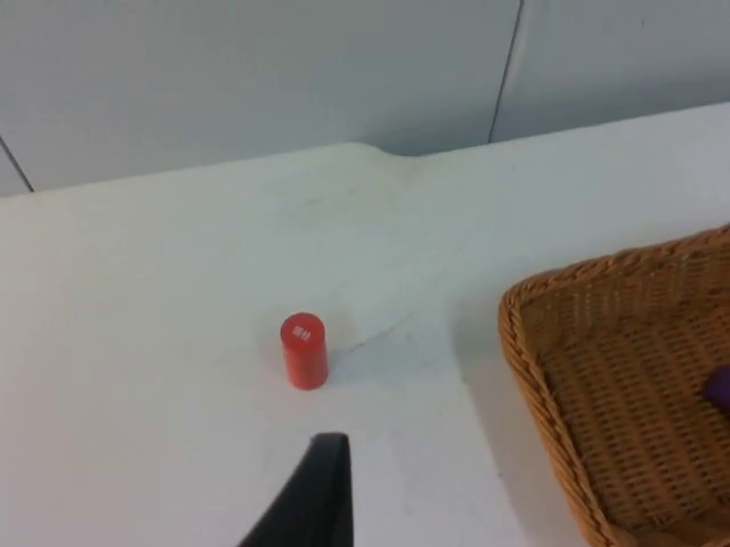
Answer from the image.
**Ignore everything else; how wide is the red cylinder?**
1.1 inches

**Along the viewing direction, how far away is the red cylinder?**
17.8 inches

